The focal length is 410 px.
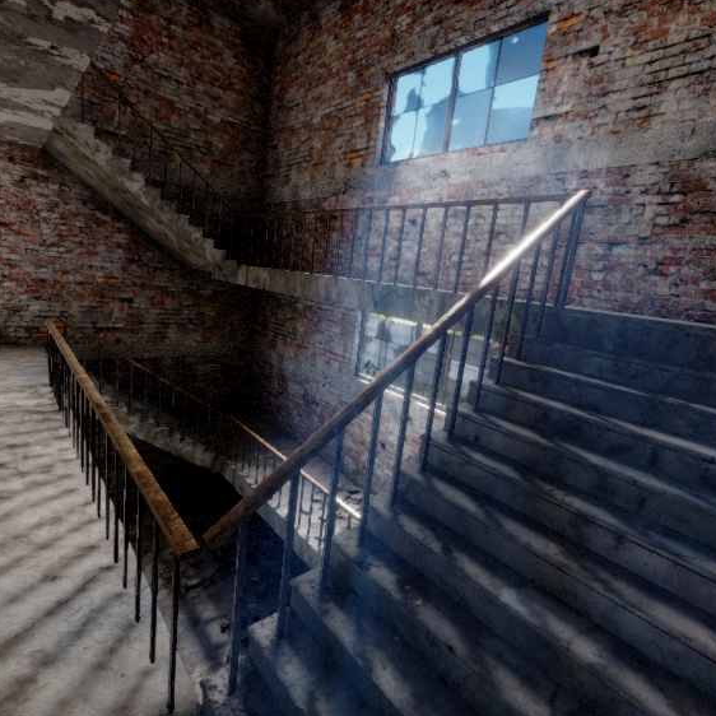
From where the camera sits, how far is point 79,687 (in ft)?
5.82

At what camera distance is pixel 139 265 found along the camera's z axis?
26.2 ft

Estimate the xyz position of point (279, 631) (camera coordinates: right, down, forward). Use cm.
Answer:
(-33, 116, 176)

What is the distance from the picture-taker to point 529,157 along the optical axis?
15.1 ft

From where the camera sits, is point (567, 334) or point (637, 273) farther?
point (637, 273)

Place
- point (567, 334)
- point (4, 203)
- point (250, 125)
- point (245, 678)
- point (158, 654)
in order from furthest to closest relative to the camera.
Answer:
point (250, 125)
point (4, 203)
point (567, 334)
point (158, 654)
point (245, 678)

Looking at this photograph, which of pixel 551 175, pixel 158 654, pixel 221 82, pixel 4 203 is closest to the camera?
pixel 158 654

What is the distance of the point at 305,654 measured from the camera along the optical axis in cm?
172

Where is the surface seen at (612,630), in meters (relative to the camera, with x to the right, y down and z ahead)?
(0.90, 0.96, 1.45)

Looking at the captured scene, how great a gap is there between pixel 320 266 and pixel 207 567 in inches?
228

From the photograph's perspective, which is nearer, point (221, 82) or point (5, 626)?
point (5, 626)

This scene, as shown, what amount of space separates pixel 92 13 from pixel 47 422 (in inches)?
144

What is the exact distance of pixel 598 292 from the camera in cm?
413

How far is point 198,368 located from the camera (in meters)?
9.19

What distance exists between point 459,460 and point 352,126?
257 inches

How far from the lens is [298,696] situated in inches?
61.0

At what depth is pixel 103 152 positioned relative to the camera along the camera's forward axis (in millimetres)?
5279

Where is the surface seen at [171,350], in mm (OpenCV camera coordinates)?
(-3967, -155, 8732)

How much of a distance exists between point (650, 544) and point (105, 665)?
236cm

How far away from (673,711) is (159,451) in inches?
375

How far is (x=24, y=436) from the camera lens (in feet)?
12.8

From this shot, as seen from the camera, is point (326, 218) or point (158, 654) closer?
point (158, 654)

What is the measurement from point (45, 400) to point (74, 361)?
66.9 inches
